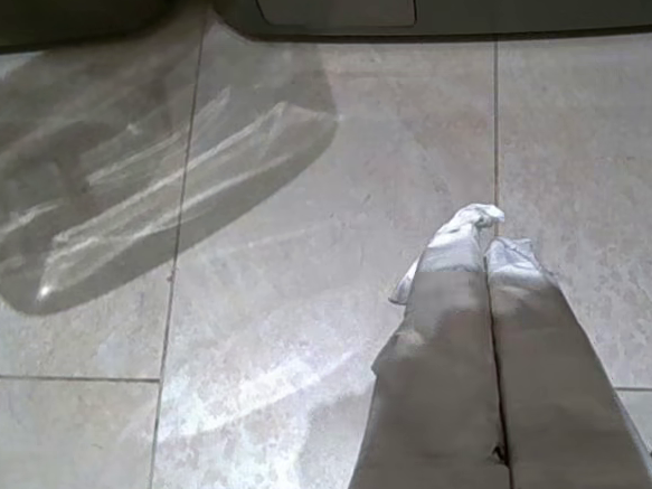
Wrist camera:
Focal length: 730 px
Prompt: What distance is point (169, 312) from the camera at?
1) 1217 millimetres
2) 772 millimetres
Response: 2) 772 millimetres

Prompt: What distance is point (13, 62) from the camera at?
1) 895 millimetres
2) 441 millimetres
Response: 1) 895 millimetres

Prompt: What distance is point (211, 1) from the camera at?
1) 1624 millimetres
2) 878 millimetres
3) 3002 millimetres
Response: 2) 878 millimetres

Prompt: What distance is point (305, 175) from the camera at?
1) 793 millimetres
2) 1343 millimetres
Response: 1) 793 millimetres

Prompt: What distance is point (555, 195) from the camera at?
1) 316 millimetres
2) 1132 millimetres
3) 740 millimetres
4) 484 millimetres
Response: 3) 740 millimetres

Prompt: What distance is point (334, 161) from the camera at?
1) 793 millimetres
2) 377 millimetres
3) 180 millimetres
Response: 1) 793 millimetres

